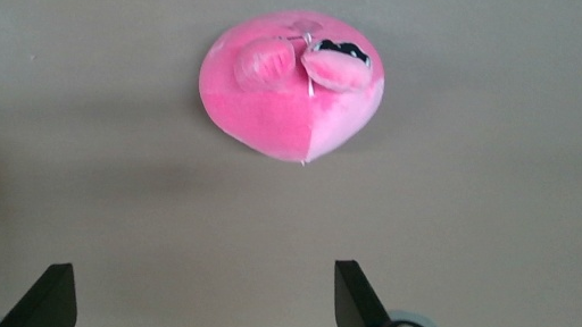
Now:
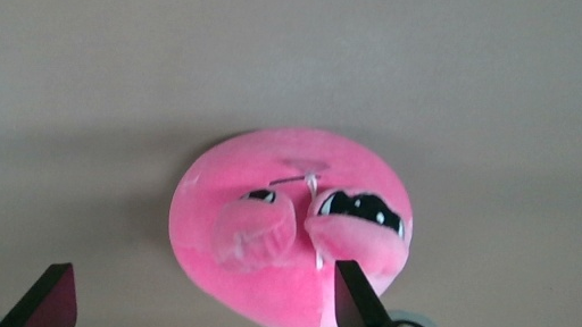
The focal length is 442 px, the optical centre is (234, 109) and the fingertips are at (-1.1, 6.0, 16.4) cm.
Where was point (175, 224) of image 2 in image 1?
[205, 77]
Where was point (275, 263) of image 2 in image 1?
[279, 89]
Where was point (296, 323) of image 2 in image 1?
[293, 141]
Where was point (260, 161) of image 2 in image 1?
[270, 27]
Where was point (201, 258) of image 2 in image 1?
[225, 98]
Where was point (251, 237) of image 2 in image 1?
[265, 57]
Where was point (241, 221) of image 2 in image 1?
[257, 47]
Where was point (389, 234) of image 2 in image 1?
[358, 61]
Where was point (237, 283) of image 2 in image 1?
[251, 110]
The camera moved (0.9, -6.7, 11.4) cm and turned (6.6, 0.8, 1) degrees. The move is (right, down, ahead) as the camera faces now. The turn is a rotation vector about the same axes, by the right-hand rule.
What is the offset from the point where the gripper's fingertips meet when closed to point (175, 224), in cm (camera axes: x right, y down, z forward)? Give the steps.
In image 1: (205, 77)
Lens distortion: small
With the camera's turn undone = (205, 77) rotated by (-6.6, -0.8, -1) degrees = (199, 129)
Disparity in y = 129 − 224 = -95 px
Pixels from centre = 129 − 109 = 20 px
Depth = (focal length × move down − pixels from centre × move ahead) ÷ disparity = (442 × (-6.7) − 20 × 11.4) ÷ (-95) = (-2961.4 − 228) ÷ (-95) = -3189.4 ÷ (-95) = 33.6 cm
Right of the camera = (x − centre x) × depth ÷ focal length = (175 − 234) × 33.6 ÷ 442 = -4.5 cm
Down from the camera = (y − centre y) × depth ÷ focal length = (224 − 109) × 33.6 ÷ 442 = 8.7 cm
From the fingertips = (right, down, depth) − fingertips = (-4.5, 8.7, 33.6) − (-1.1, 6.0, 16.4) = (-3.4, 2.7, 17.2) cm
Between the fingers? no
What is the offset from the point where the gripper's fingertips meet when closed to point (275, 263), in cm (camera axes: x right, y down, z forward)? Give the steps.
In image 1: (279, 89)
Lens distortion: small
With the camera's turn undone = (279, 89) rotated by (-6.6, -0.8, -1) degrees = (273, 139)
Disparity in y = 139 − 263 = -124 px
Pixels from centre = 139 − 109 = 30 px
Depth = (focal length × move down − pixels from centre × move ahead) ÷ disparity = (442 × (-6.7) − 30 × 11.4) ÷ (-124) = (-2961.4 − 342) ÷ (-124) = -3303.4 ÷ (-124) = 26.6 cm
Right of the camera = (x − centre x) × depth ÷ focal length = (275 − 234) × 26.6 ÷ 442 = 2.5 cm
Down from the camera = (y − centre y) × depth ÷ focal length = (263 − 109) × 26.6 ÷ 442 = 9.3 cm
From the fingertips = (right, down, depth) − fingertips = (2.5, 9.3, 26.6) − (-1.1, 6.0, 16.4) = (3.6, 3.3, 10.2) cm
Between the fingers? no
